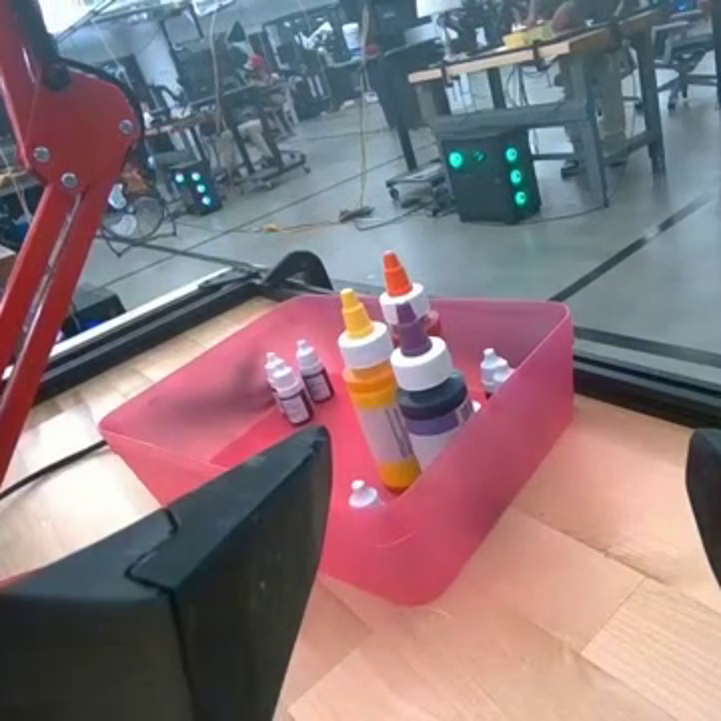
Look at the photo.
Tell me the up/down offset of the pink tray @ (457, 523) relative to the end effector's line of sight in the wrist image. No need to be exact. 12 centimetres down
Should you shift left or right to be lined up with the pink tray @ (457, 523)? Left
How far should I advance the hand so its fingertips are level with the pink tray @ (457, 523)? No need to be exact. 16 centimetres
